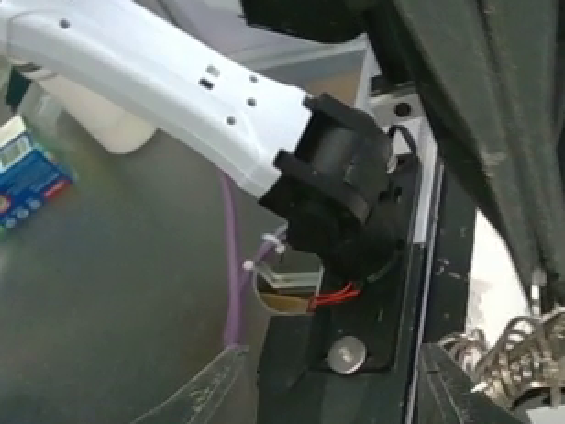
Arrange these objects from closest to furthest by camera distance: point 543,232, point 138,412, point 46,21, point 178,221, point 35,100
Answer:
point 543,232, point 46,21, point 138,412, point 178,221, point 35,100

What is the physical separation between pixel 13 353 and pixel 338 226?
0.39 metres

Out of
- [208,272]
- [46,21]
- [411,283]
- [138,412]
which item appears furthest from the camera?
[208,272]

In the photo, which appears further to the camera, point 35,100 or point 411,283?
point 35,100

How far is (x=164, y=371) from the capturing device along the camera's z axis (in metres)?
0.61

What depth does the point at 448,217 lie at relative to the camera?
22.40 inches

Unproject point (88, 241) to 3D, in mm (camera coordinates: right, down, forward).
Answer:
(-195, 31, 760)

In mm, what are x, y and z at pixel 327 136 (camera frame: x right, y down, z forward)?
(30, -49, 479)

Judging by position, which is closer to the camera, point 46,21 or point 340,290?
point 46,21

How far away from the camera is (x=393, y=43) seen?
0.721 ft

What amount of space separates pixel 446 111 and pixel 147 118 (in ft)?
1.04

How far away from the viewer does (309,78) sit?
759 mm

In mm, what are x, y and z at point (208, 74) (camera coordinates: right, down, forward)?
(-45, -84, 459)

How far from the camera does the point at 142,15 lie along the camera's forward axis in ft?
1.50

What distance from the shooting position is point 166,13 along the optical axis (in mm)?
795

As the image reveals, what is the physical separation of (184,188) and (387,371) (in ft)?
1.04

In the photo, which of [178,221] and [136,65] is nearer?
[136,65]

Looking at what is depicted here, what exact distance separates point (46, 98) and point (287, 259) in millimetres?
498

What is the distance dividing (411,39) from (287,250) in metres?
0.46

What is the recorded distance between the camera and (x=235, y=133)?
0.46 meters

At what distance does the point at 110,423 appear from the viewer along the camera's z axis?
0.60m

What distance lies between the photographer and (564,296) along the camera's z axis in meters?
0.16

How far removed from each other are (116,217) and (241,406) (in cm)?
65.7
